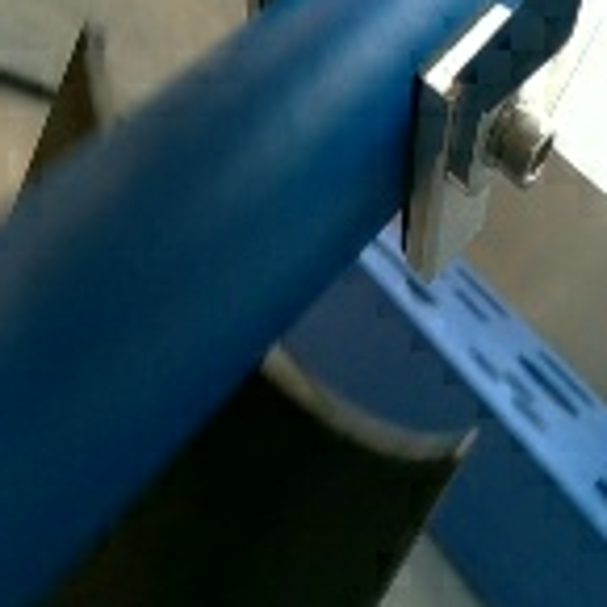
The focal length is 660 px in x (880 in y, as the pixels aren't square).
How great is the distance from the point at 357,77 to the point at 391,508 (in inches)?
2.29

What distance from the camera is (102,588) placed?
0.141 m

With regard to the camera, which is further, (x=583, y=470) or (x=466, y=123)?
(x=583, y=470)

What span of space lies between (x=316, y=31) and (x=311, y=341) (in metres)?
0.203

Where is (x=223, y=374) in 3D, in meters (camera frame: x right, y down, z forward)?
(-0.013, 0.008, 0.105)

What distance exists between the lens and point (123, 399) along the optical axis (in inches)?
3.69

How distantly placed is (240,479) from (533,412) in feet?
0.667

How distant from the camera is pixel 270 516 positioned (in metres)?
0.131

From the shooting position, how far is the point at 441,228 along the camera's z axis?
124 mm

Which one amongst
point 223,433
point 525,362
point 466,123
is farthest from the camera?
point 525,362

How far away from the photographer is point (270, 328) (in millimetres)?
109

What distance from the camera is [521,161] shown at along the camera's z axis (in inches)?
4.41

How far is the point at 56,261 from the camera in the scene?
93 millimetres

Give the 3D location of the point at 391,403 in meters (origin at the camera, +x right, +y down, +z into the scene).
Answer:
(0.039, 0.033, 0.286)

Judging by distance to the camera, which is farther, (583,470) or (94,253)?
(583,470)

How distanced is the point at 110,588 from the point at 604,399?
44.5 cm

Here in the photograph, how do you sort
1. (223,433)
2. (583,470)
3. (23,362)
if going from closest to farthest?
(23,362) → (223,433) → (583,470)

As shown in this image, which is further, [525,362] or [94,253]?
[525,362]

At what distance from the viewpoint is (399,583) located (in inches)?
9.22

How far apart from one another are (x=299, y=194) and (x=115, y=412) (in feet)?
0.123

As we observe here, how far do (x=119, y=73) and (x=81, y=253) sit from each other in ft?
1.063

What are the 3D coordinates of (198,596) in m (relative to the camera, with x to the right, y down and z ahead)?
(-0.022, 0.046, 0.139)

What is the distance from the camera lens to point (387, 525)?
12.0cm
